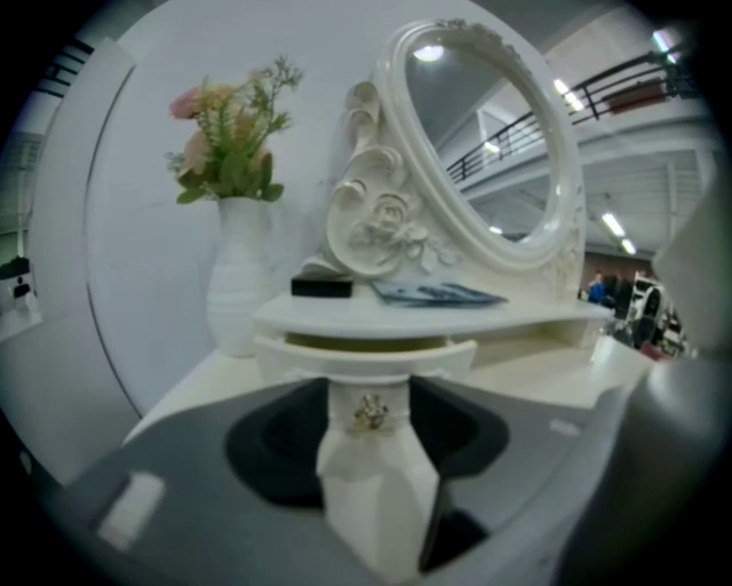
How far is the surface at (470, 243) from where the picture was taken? Depth: 23.6 cm.
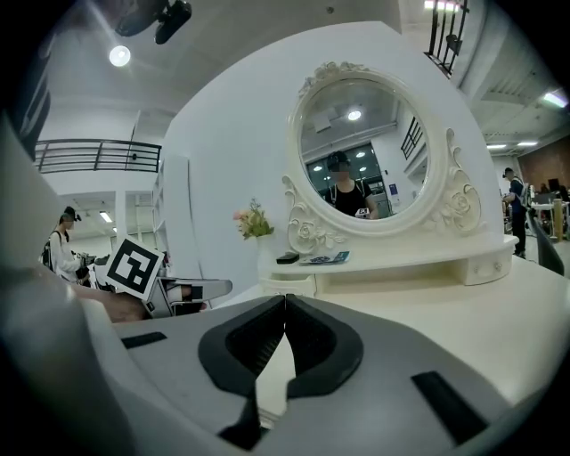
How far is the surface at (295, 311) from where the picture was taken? Depth: 8.5 cm.
